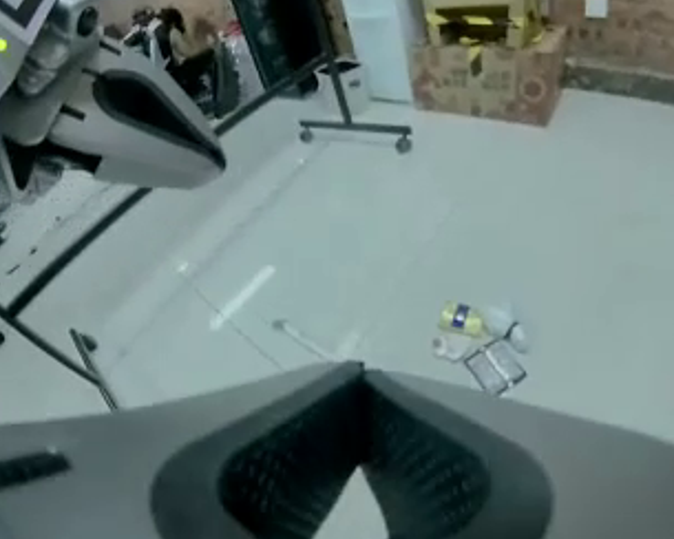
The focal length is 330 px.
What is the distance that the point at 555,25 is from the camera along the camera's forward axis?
0.98m

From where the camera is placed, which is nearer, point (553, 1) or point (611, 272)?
point (611, 272)

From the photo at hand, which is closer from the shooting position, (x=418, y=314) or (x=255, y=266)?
(x=418, y=314)

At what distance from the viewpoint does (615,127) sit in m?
0.93

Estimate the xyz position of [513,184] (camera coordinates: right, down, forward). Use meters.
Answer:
(0.550, -0.246, 0.925)

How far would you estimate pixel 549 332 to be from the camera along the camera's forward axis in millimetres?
652

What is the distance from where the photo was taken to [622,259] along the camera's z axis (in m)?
0.67

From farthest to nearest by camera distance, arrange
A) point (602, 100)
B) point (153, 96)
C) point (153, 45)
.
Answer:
point (153, 45)
point (602, 100)
point (153, 96)

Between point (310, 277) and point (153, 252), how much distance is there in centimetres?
69.8

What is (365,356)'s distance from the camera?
757mm

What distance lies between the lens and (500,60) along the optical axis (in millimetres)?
948

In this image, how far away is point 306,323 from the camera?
2.812 feet

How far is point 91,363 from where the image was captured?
879 millimetres

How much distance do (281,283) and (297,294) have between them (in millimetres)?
68

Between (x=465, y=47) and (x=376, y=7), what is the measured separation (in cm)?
44.1

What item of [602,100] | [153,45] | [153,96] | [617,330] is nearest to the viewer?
[153,96]

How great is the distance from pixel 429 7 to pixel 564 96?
73.0 centimetres

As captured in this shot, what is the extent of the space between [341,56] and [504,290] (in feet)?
6.01

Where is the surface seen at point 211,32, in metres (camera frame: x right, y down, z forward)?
(-1.258, -2.176, 2.541)

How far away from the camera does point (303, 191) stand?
3.939ft

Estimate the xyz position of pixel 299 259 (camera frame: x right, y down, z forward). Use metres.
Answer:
(-0.112, -0.028, 0.995)

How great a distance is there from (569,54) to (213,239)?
1674mm

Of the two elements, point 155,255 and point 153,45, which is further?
point 153,45
